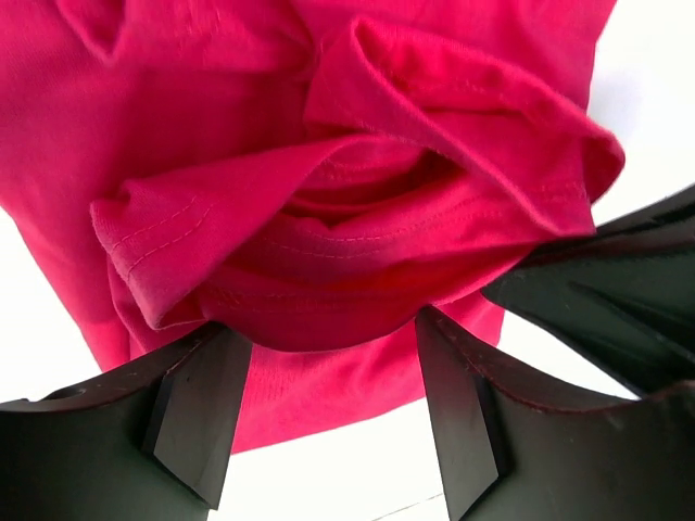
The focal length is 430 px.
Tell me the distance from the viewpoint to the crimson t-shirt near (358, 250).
0.131 metres
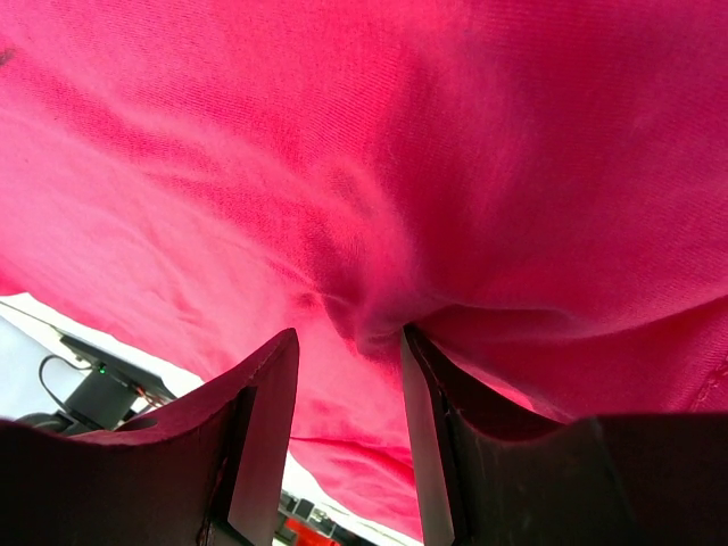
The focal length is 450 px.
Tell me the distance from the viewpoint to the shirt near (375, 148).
0.095 metres
